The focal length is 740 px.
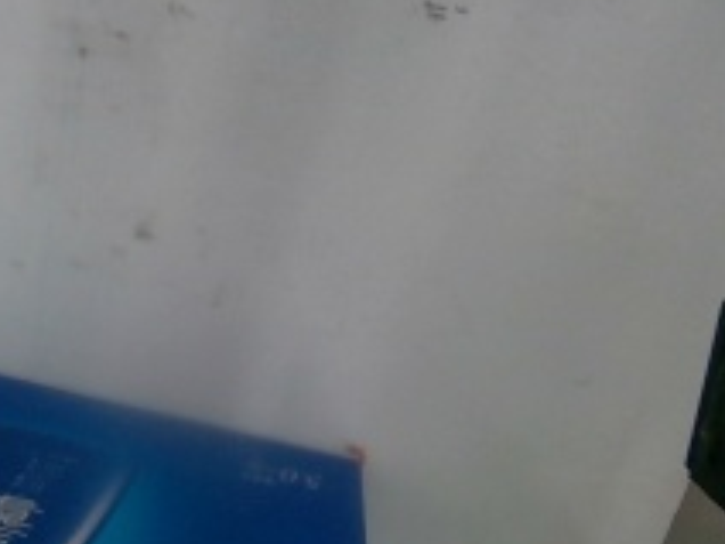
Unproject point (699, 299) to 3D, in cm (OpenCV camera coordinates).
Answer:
(13.5, 1.2, 32.4)

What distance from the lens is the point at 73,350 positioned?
1.035 feet

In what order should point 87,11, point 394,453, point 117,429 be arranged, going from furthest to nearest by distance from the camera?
point 394,453, point 117,429, point 87,11

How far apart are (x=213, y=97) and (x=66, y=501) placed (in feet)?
0.533

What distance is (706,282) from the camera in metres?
0.322

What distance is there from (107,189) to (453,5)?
153 mm

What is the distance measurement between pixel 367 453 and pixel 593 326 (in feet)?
0.361

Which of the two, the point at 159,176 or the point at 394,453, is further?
the point at 394,453

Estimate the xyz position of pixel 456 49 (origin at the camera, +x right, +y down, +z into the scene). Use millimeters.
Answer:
(34, -84, 293)

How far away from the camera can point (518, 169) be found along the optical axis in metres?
0.306

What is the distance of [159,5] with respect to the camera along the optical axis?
11.06 inches

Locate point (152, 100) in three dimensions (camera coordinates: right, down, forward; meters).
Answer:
(-0.085, -0.068, 0.290)

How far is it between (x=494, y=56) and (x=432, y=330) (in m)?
0.112

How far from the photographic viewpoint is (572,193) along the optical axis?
1.016 ft

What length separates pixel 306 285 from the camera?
313 mm

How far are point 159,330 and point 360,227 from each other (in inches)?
3.84

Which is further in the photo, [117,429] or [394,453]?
[394,453]

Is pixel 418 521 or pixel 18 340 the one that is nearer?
pixel 18 340

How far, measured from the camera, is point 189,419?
32.6cm

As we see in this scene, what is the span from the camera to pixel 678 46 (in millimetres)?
298

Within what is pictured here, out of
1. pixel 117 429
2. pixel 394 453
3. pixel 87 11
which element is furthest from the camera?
pixel 394 453

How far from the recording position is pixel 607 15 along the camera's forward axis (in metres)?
0.293

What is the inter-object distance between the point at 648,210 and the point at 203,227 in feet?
0.584
